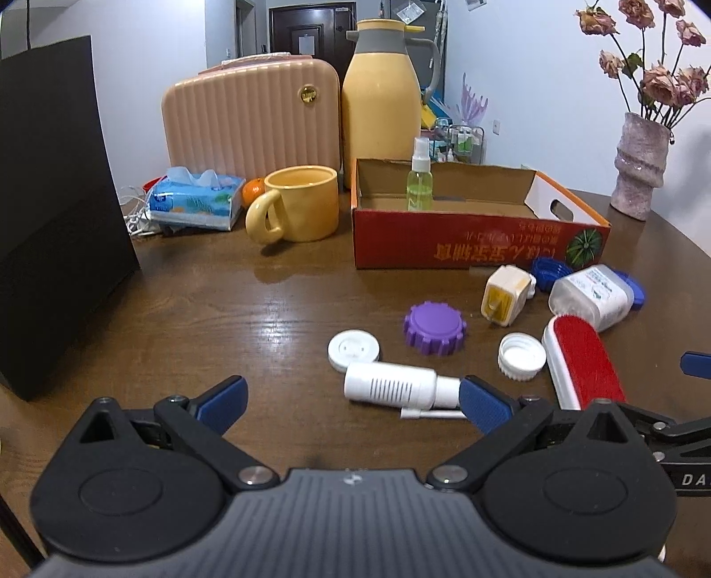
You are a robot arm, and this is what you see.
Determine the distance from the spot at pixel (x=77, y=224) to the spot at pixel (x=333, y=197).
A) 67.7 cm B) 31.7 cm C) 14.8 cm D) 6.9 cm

B

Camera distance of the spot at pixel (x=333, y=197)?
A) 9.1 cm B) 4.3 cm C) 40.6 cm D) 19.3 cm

C

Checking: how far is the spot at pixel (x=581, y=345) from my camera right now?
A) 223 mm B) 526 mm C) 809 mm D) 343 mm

A

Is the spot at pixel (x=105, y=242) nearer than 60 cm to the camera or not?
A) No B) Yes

B

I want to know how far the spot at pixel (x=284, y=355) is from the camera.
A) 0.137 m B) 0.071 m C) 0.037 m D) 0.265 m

D

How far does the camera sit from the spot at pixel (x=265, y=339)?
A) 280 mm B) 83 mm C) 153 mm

A

